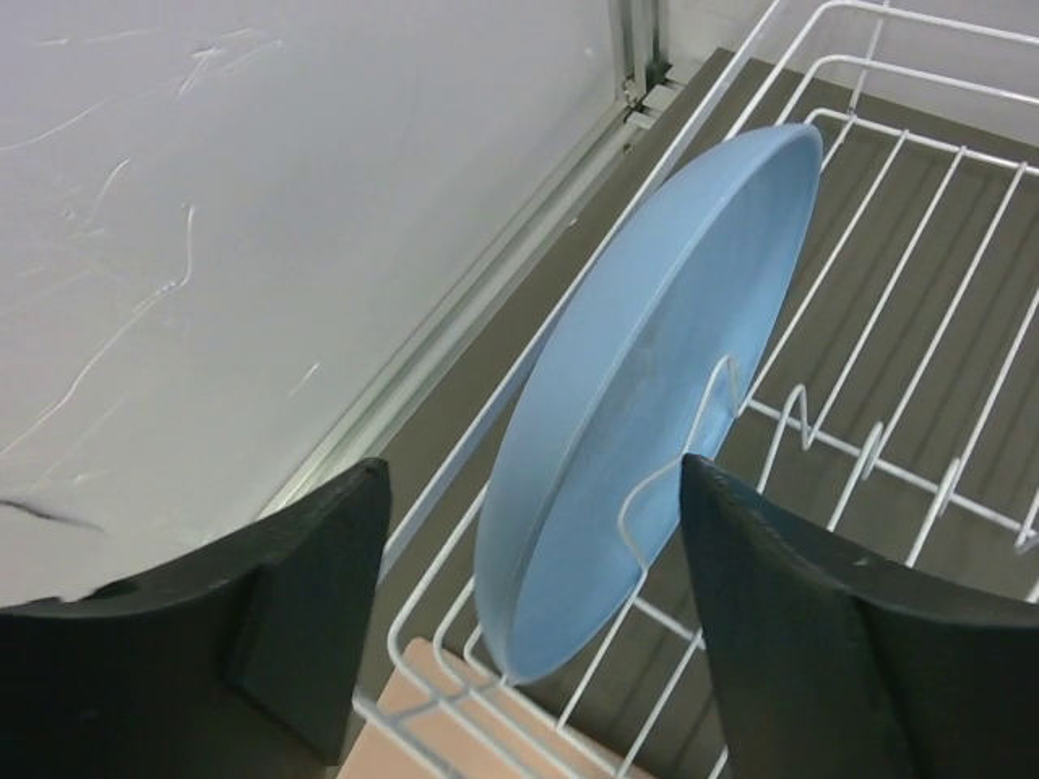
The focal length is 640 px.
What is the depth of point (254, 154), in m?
0.290
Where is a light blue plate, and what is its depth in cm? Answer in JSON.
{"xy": [684, 320], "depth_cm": 22.1}
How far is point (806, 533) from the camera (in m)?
0.097
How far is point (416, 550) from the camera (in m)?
0.336
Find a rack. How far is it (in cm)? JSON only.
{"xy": [885, 414], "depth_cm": 30.5}
